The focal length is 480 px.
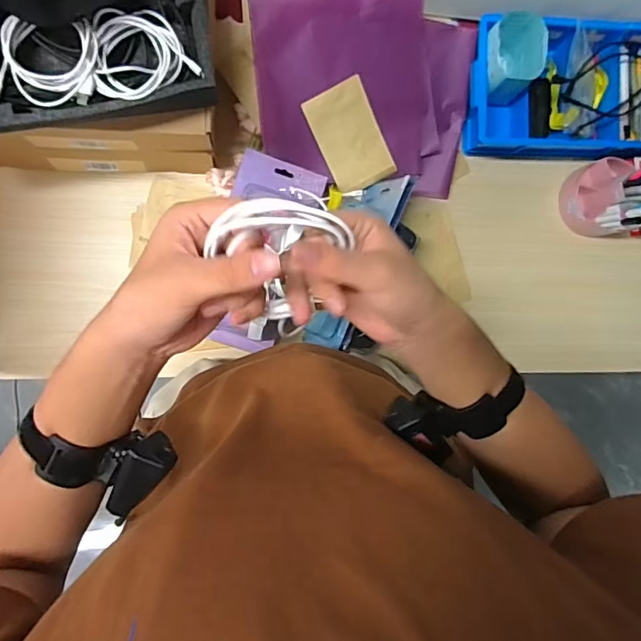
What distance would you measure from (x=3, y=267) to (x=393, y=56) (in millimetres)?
687

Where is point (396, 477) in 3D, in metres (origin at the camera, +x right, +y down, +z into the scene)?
(0.052, 0.107, 0.326)

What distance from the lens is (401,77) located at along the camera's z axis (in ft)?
2.443

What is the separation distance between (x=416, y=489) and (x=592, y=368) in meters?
0.783

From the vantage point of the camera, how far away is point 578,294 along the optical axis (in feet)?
2.894

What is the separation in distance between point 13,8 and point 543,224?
836 millimetres

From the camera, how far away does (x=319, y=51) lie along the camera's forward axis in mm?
715

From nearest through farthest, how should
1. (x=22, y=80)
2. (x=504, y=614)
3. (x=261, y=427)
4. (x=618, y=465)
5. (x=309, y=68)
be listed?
(x=504, y=614) → (x=261, y=427) → (x=22, y=80) → (x=309, y=68) → (x=618, y=465)

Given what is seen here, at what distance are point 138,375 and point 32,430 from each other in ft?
0.295

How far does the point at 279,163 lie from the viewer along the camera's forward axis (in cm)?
73.4

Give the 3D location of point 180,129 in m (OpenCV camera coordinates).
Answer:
(-0.183, -0.249, 0.626)

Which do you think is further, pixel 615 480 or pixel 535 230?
pixel 615 480

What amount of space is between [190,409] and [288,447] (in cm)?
14.4

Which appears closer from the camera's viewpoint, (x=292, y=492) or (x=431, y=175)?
(x=292, y=492)

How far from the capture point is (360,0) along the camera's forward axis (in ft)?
2.278

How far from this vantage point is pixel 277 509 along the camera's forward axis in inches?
12.29

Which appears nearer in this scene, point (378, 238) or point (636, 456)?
point (378, 238)

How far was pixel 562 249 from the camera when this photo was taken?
0.875 meters

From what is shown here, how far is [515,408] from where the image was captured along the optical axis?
39.1 cm

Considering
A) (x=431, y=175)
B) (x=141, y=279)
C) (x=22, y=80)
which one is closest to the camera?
(x=141, y=279)

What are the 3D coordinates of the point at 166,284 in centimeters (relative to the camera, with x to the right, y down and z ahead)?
(-9.1, -2.2, 28.5)

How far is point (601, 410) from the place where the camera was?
1565mm

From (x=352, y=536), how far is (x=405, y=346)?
13.9 centimetres
